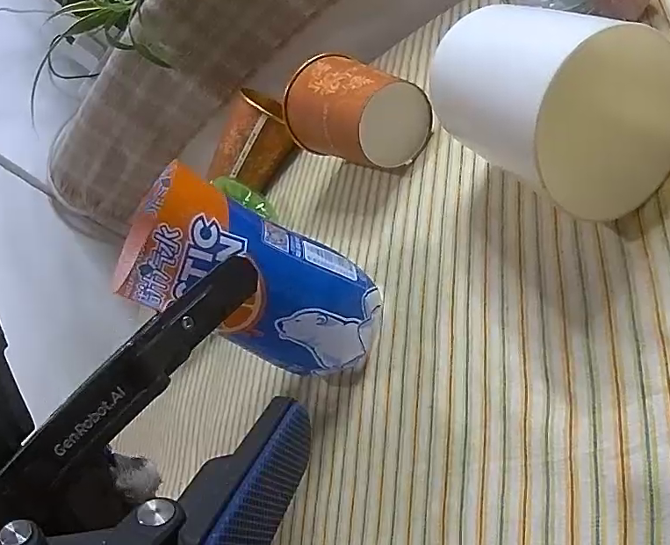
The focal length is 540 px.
Query: What's the camera depth reading for point (x=118, y=179)? Roughly is fine.
Result: 0.66 meters.
Query: How far away from the viewer does point (x=579, y=447) sit? Roughly is fine.
Result: 0.17 meters.
Query: What distance is there between point (x=118, y=179) and point (x=627, y=463)? Roughly is fine.
Result: 0.66 meters.
Query: What's the z-distance of point (x=413, y=460) from the camera? Roughly is fine.
Result: 0.22 meters.
